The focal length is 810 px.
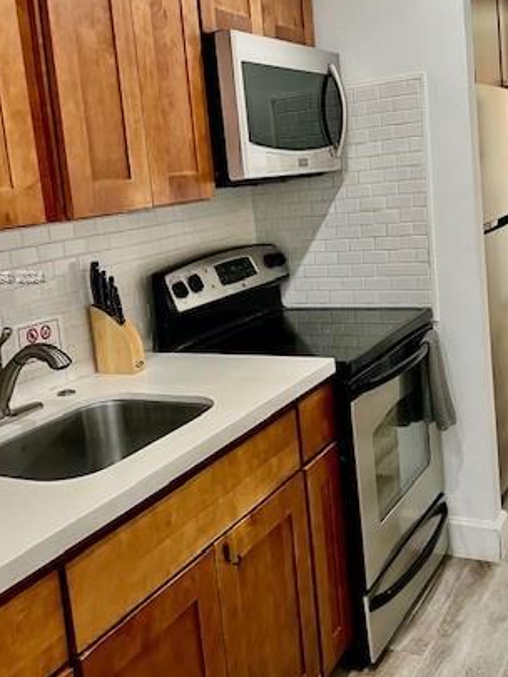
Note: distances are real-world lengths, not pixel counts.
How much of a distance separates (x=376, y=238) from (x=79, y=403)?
1.29 metres

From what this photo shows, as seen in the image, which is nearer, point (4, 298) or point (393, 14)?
point (4, 298)

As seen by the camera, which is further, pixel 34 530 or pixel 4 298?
pixel 4 298

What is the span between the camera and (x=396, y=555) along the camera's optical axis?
8.05 feet

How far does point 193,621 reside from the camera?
1.62m

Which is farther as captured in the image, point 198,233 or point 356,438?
point 198,233

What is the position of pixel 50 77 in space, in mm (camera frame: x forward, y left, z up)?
(1683, 433, 556)

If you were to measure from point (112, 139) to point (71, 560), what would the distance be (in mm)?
975

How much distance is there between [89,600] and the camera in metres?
1.36

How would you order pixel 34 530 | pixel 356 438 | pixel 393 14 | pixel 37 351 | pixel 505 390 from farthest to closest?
pixel 505 390 → pixel 393 14 → pixel 356 438 → pixel 37 351 → pixel 34 530

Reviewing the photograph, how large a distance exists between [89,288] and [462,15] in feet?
4.80

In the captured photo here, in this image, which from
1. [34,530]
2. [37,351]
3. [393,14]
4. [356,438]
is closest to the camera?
[34,530]

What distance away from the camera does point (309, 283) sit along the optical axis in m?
2.97

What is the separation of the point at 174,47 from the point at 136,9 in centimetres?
17

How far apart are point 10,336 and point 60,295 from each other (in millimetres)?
227

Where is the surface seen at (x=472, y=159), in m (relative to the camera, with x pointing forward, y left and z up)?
(2.60, -0.71, 0.58)

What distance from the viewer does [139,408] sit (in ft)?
6.58

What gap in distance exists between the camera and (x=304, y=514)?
80.7 inches

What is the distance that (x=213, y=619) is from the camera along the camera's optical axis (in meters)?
1.69

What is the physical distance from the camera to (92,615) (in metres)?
1.37

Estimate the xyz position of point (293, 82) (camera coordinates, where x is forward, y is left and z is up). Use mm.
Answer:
(2411, -120, 779)

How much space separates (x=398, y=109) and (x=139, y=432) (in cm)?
141

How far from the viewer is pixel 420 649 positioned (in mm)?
2432
